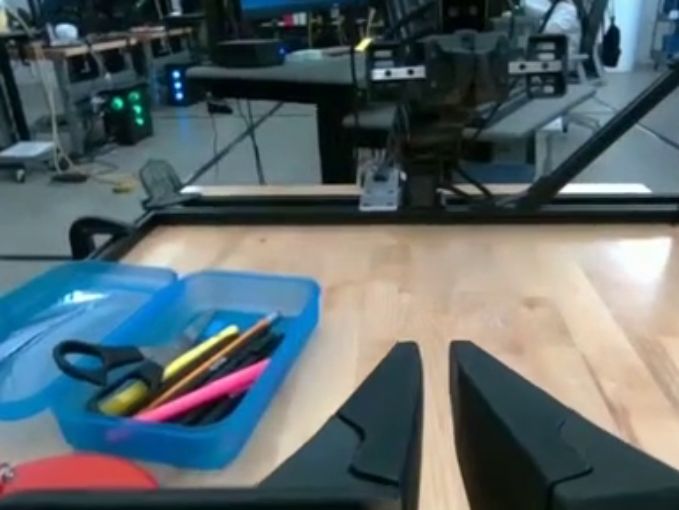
the depth at the pink pen? Use a full sentence. Relative to the camera, the pink pen sits at a depth of 43.4cm.
Project the fingertip-to-yellow marker seen at 126,397 vector onto the approach axis: how long is it? Use a full sentence. The forward offset of the yellow marker seen at 126,397 from the gripper's fingertips along the tool axis is 26.3cm.
does the orange pencil fall within 90cm of gripper tips
Write 1 for yes and 0 for no. 1
What's the left-right separation from the fingertips to the yellow marker seen at 126,397? Use a full sentence. Compared with the fingertips, the yellow marker seen at 126,397 sits off to the side by 19.5cm left.
The gripper needs to line up with the pink pen; what side-to-side move does that take? Use a full sentence. The lateral shift required before the jaws line up with the pink pen is 14.2cm left.
